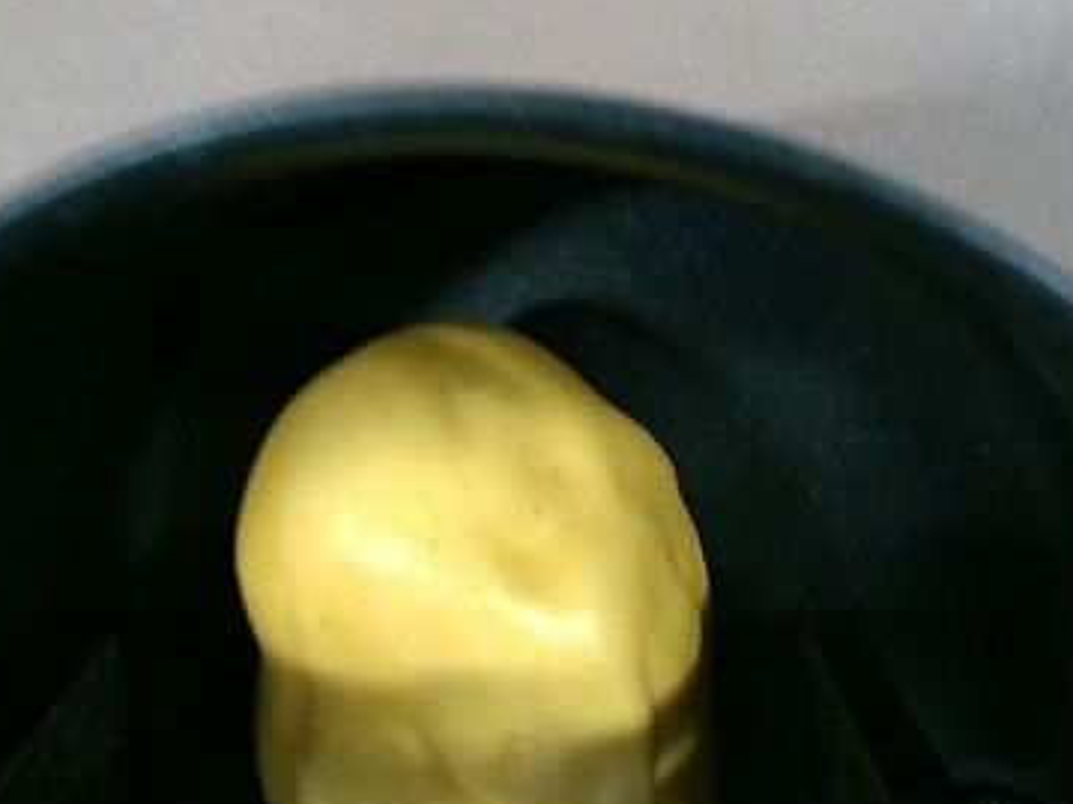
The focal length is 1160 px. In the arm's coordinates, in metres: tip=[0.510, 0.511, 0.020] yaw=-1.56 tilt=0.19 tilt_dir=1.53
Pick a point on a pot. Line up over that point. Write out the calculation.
Pot: pixel (476, 121)
Where the gripper would land: (466, 652)
Offset right in the image ≈ 0.020 m
Offset up in the image ≈ 0.076 m
Image right, in the arm's axes = (cos(yaw), sin(yaw)) = (cos(-1.56), sin(-1.56)) = (0.011, -1.000)
Image up, in the arm's axes = (-sin(yaw), cos(yaw)) = (1.000, 0.011)
Move = offset right * image right + offset up * image up = 0.020 * (0.011, -1.000) + 0.076 * (1.000, 0.011) = (0.076, -0.019) m
Target = tip + move = (0.510, 0.511) + (0.076, -0.019) = (0.586, 0.492) m
Length of the move = sqrt(0.076^2 + (-0.019)^2) = 0.078 m
Lined up to begin with (within 0.02 m)? 0.078 >= 0.02, so no
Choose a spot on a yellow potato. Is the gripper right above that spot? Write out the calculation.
Yellow potato: pixel (470, 620)
Where the gripper would land: (466, 652)
Offset right in the image ≈ 0.009 m
Offset up in the image ≈ 0.019 m
Image right, in the arm's axes = (cos(yaw), sin(yaw)) = (cos(-1.56), sin(-1.56)) = (0.011, -1.000)
Image up, in the arm's axes = (-sin(yaw), cos(yaw)) = (1.000, 0.011)
Move = offset right * image right + offset up * image up = 0.009 * (0.011, -1.000) + 0.019 * (1.000, 0.011) = (0.019, -0.009) m
Target = tip + move = (0.510, 0.511) + (0.019, -0.009) = (0.529, 0.502) m
Length of the move = sqrt(0.019^2 + (-0.009)^2) = 0.021 m
Lined up (within 0.02 m)? 0.021 >= 0.02, so no
